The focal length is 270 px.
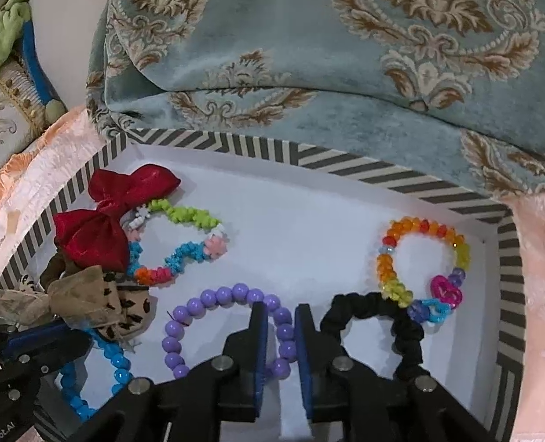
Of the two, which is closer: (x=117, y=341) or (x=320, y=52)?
(x=117, y=341)

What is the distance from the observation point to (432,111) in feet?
0.617

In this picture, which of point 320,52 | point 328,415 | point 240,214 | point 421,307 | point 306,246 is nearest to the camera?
point 328,415

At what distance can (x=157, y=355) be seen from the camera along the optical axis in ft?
0.407

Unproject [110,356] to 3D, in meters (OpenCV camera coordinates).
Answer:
(-0.093, 0.075, 0.119)

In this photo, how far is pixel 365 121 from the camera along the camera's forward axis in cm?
20.8

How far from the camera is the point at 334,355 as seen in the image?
0.079 meters

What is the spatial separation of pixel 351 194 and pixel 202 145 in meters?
0.120

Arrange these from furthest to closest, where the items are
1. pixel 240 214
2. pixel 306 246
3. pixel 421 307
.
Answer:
pixel 240 214 → pixel 306 246 → pixel 421 307

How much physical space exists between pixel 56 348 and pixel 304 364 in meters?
0.134

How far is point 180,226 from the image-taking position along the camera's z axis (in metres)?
0.180

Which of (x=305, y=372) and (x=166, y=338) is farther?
(x=166, y=338)

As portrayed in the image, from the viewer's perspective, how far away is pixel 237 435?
0.313 feet

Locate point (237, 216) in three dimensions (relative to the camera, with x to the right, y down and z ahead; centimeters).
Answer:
(-2.3, -0.3, 17.8)

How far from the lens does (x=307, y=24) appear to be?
200 mm

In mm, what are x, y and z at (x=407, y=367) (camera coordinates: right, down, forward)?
(63, 67, 100)

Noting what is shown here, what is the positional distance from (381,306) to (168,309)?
11.6cm

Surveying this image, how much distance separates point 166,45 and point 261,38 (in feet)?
0.414

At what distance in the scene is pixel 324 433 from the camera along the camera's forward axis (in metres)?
0.092

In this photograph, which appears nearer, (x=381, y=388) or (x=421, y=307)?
(x=381, y=388)

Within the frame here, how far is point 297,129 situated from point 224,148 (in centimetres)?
6.6

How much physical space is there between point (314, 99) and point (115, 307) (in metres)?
0.222

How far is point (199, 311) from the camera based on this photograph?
13.6cm
